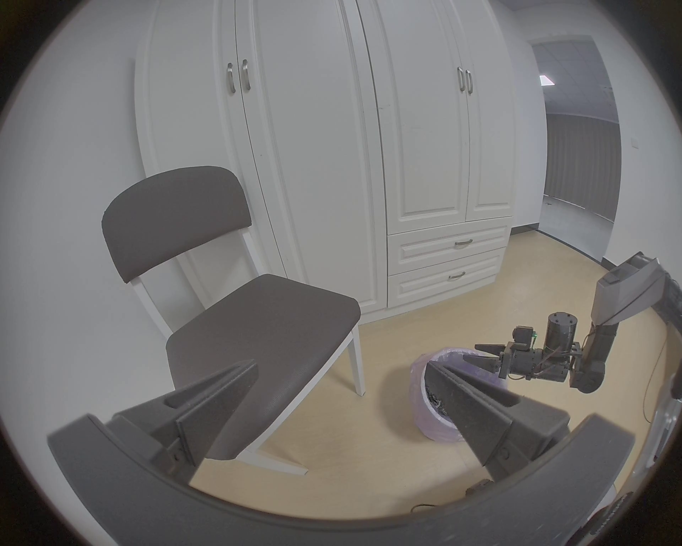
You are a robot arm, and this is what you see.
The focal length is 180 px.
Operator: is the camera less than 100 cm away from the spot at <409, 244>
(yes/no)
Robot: Yes.
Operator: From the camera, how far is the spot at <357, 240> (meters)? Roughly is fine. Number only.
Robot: 0.67
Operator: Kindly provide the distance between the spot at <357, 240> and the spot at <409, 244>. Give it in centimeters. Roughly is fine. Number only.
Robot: 22
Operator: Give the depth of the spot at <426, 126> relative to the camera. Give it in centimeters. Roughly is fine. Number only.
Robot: 50
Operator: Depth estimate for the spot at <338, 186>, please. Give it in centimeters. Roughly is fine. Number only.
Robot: 56
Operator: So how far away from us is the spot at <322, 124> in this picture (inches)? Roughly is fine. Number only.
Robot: 18
